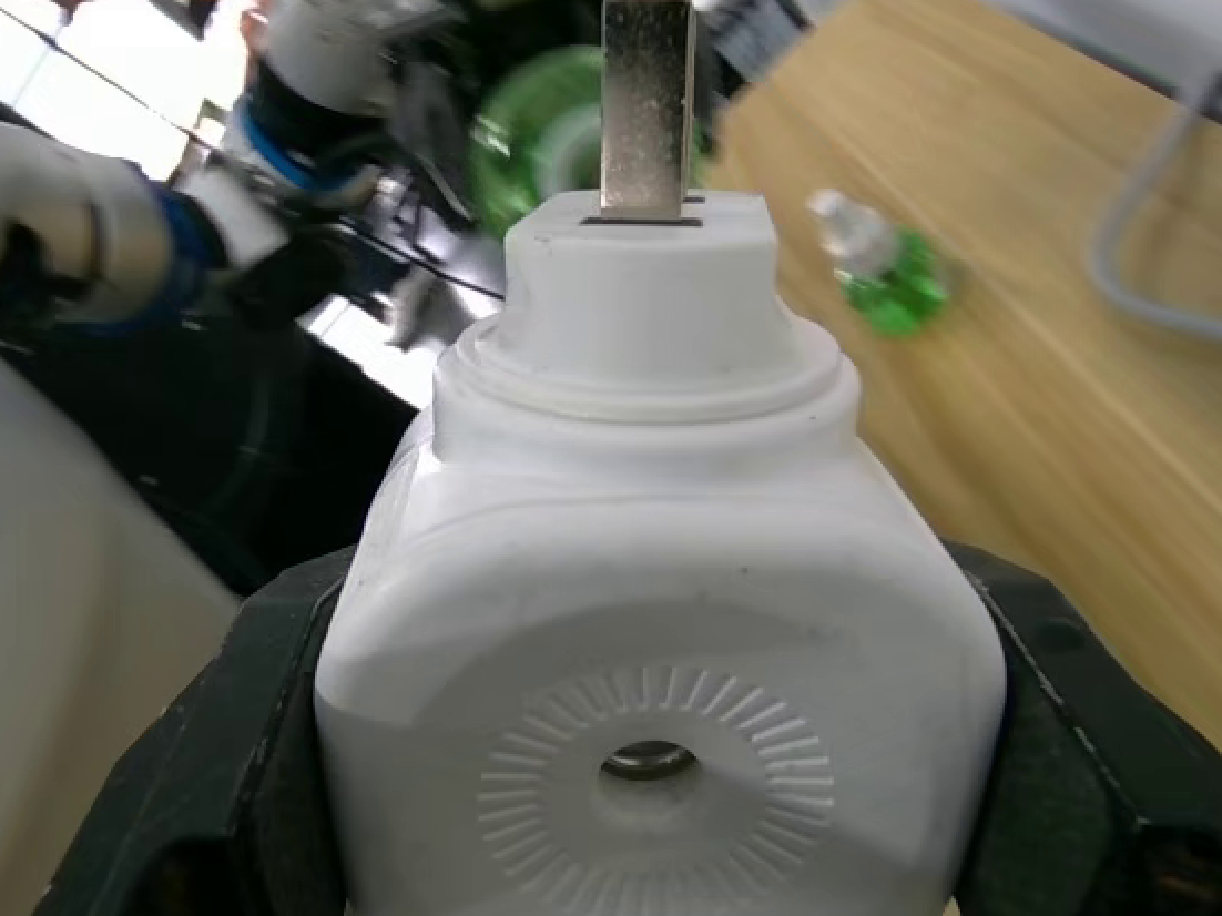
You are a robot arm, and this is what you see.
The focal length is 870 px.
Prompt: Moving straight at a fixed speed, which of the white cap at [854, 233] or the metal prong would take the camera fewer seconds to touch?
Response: the metal prong

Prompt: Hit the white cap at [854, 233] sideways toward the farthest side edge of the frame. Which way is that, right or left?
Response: left

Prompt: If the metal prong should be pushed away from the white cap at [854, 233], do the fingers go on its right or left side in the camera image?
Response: right

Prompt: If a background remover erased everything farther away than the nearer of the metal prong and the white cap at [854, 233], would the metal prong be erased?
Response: no

